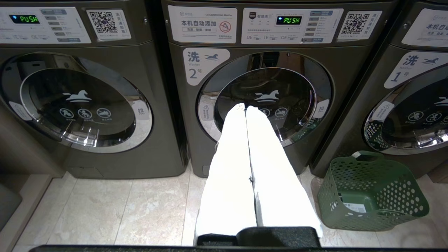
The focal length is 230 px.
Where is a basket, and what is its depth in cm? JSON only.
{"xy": [371, 190], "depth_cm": 128.9}
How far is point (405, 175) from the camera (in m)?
1.09
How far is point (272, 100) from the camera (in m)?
0.93
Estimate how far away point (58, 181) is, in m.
1.37
